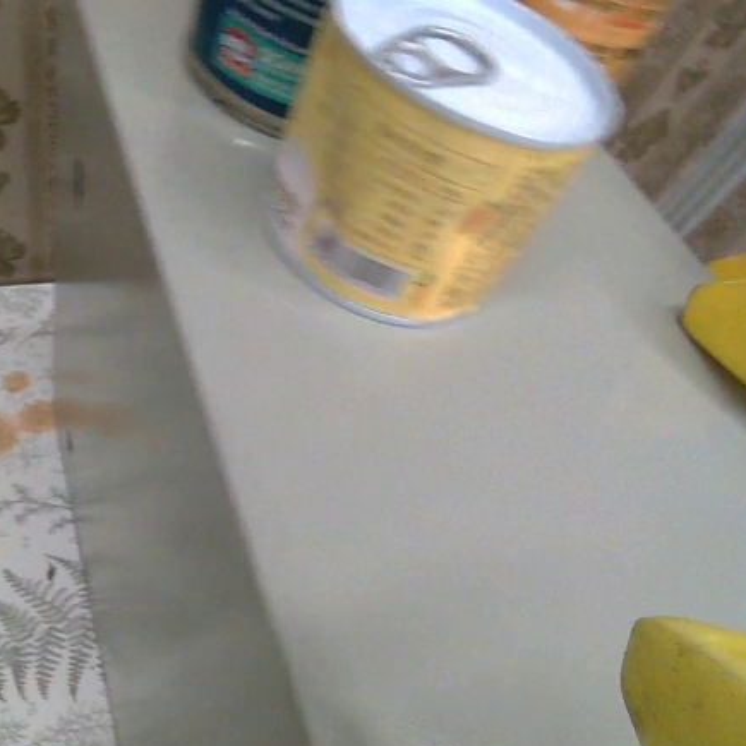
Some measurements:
- pre-approach TCP alignment for the blue can at 249,43: 0 inches left / 3 inches up
- in-plane offset from the gripper axis to the pale pull-tab lid at 414,59: 1 inch right / 3 inches up
- measured fingertip distance to the yellow can at 445,120: 4 inches
